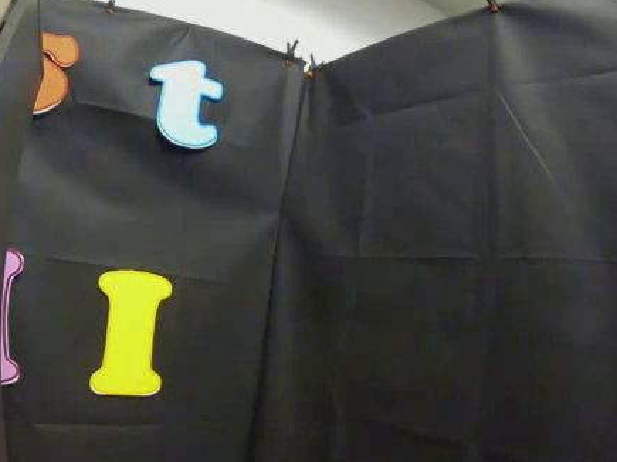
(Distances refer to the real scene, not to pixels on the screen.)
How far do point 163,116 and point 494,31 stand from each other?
0.800 metres

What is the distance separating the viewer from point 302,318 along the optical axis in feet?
3.460

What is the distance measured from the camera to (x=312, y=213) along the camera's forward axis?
1.134 meters

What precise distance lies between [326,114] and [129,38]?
577mm

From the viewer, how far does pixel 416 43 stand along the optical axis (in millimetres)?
1033

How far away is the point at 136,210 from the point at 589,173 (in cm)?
92.8

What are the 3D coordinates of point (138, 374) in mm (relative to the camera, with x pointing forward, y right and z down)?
(935, -385, 367)

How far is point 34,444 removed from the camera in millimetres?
764

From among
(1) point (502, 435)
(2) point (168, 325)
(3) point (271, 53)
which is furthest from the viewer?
(3) point (271, 53)

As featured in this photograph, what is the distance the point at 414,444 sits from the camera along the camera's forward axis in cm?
74.7

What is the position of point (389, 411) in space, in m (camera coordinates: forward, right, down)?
(0.811, 0.165, 0.391)

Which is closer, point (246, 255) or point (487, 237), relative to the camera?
point (487, 237)

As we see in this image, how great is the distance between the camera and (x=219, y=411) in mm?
1034

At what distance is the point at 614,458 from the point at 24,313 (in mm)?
1132

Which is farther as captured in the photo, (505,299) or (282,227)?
(282,227)

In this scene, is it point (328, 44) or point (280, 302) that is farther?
point (328, 44)

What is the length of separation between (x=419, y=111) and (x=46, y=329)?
0.975 meters

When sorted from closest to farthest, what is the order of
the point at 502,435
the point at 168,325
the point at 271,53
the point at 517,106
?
the point at 502,435
the point at 517,106
the point at 168,325
the point at 271,53

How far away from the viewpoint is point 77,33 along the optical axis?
938mm

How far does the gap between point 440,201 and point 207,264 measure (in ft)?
1.855

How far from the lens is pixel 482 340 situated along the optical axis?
0.726 metres

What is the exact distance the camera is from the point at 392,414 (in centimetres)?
80.4

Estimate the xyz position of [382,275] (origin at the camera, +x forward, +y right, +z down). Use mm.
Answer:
(924, 153, 101)
